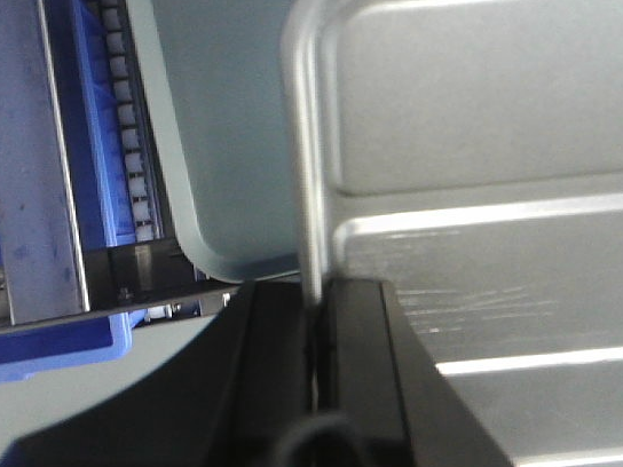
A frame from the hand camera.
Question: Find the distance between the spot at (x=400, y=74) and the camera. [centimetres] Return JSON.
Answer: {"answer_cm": 11.2}

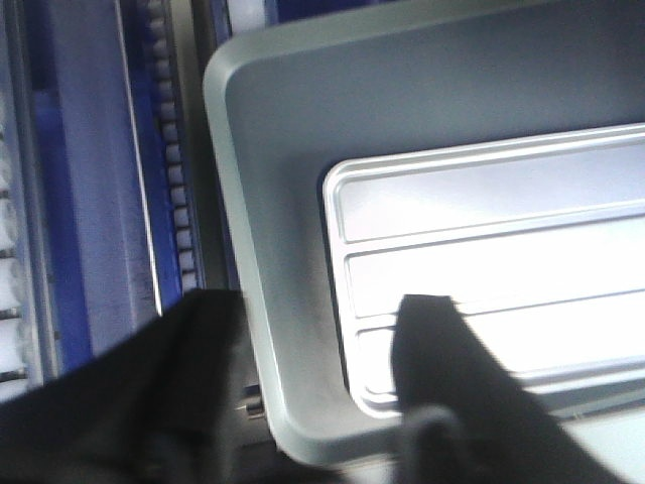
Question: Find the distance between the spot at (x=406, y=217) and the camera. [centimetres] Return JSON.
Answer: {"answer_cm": 28.6}

